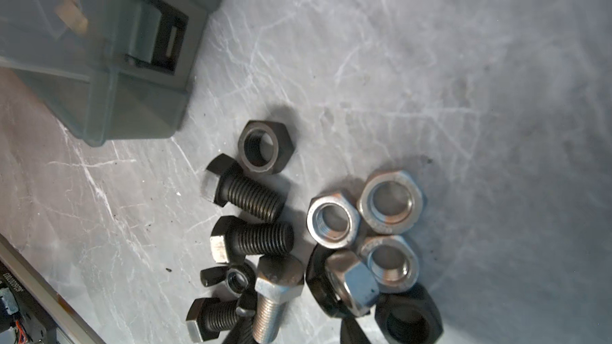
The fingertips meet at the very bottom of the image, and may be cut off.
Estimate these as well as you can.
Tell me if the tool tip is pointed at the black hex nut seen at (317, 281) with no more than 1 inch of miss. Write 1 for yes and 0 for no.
1
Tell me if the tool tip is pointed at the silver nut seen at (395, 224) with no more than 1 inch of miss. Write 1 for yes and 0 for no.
0
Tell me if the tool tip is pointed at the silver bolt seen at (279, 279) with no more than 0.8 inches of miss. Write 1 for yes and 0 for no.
1
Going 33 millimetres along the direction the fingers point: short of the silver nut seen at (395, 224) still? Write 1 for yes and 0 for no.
0
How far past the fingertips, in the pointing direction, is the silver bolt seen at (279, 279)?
The forward distance from the fingertips along the approach axis to the silver bolt seen at (279, 279) is 2.0 centimetres.
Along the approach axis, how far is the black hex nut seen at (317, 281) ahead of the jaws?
Looking down the gripper's axis, the fingertips are behind the black hex nut seen at (317, 281) by 1.8 centimetres.
